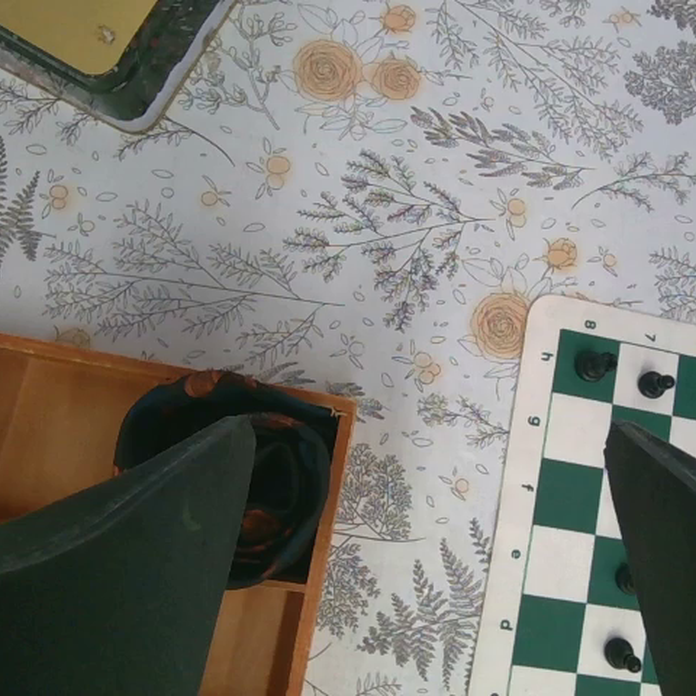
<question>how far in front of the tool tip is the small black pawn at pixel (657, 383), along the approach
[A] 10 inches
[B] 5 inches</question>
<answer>[B] 5 inches</answer>
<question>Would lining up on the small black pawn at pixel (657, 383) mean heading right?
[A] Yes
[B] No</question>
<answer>[A] Yes</answer>
